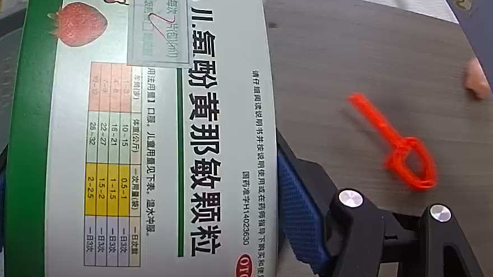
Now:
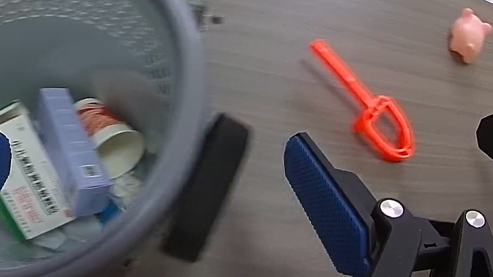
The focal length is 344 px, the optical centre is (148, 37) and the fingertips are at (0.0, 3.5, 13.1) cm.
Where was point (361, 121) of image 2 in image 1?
[392, 159]
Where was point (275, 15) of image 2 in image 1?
[316, 70]
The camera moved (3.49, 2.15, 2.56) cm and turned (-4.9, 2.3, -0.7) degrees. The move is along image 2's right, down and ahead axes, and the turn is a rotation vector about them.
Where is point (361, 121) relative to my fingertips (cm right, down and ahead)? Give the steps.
Same point in image 1: (392, 159)
Lens distortion: too large to triangulate
Estimated depth ≈ 17.2 cm
Right of the camera ≈ 12.7 cm
Down from the camera ≈ 5.0 cm
From the fingertips = (right, down, depth) − fingertips = (12.7, 5.0, 17.2) − (0.0, 3.5, 13.1) = (12.7, 1.5, 4.1) cm
Would the fingertips close on that exact spot? no
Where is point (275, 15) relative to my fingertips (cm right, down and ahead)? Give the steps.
Same point in image 1: (316, 70)
Lens distortion: too large to triangulate
Estimated depth ≈ 23.6 cm
Right of the camera ≈ 9.2 cm
Down from the camera ≈ -1.6 cm
From the fingertips = (right, down, depth) − fingertips = (9.2, -1.6, 23.6) − (0.0, 3.5, 13.1) = (9.2, -5.1, 10.5) cm
Would the fingertips close on that exact spot? no
